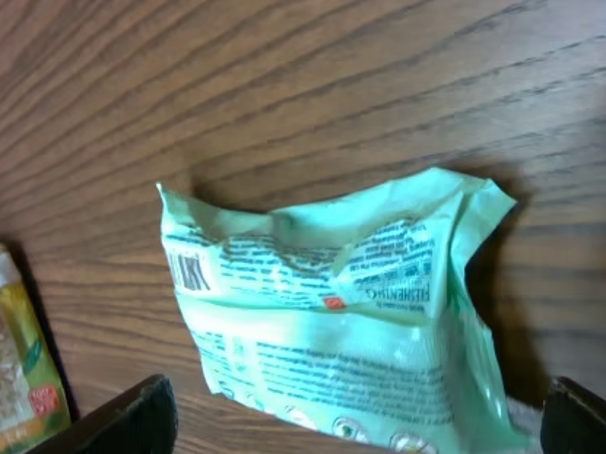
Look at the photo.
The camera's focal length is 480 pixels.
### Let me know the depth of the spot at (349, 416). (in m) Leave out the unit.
0.129

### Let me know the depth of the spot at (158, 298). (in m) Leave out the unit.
0.223

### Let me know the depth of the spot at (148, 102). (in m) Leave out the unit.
0.196

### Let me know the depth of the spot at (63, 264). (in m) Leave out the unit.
0.264

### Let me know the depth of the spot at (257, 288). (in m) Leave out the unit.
0.139

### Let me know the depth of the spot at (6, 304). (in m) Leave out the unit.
0.273

